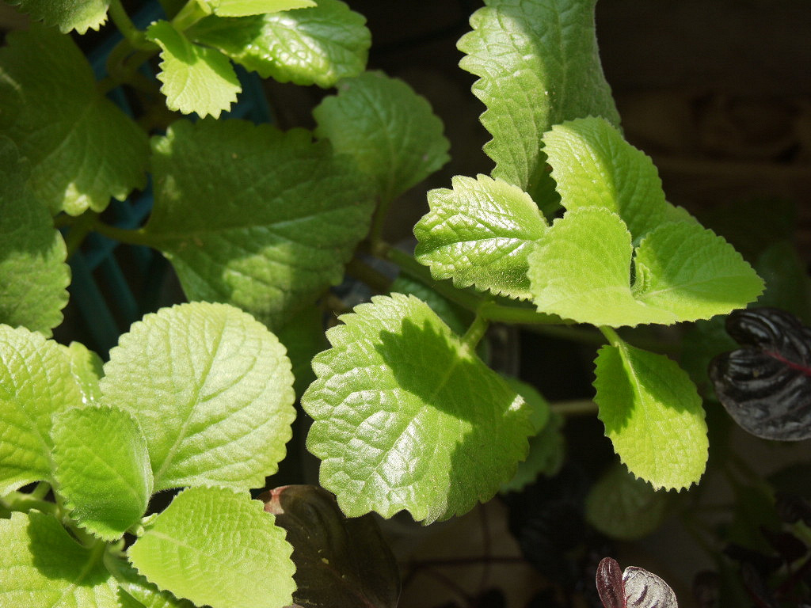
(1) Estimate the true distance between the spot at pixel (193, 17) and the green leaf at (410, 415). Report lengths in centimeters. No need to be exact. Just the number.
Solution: 12
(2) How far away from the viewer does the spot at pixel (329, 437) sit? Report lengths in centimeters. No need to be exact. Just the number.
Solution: 29
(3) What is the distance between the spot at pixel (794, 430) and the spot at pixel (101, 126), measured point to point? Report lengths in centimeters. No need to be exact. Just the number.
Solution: 21
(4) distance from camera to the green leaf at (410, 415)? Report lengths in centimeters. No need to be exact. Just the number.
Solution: 29
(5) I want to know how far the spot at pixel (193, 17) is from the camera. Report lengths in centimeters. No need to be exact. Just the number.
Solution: 31
